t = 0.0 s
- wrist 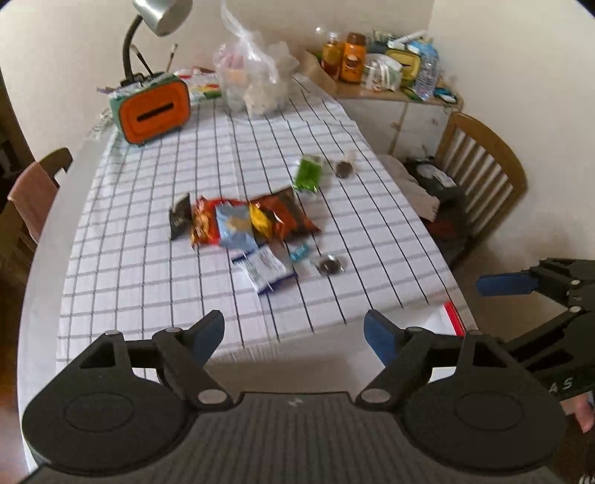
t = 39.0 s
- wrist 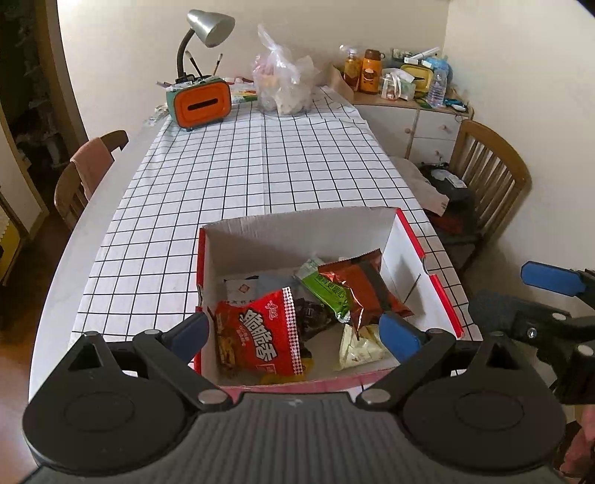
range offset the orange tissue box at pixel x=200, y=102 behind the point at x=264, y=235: 0.358 meters
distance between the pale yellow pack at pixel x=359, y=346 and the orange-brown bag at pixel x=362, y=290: 0.068 meters
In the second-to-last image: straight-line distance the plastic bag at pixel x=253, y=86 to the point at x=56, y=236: 0.574 meters
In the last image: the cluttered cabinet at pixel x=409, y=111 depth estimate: 0.955 meters
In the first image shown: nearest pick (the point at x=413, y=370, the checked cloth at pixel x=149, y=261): the point at x=413, y=370
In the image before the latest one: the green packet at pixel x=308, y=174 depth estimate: 0.529 meters
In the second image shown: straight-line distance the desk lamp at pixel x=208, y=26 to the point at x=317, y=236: 0.820 meters
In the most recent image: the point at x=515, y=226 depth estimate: 0.850 meters
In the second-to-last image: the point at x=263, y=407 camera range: 0.057 meters
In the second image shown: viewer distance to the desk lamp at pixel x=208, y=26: 0.668 meters
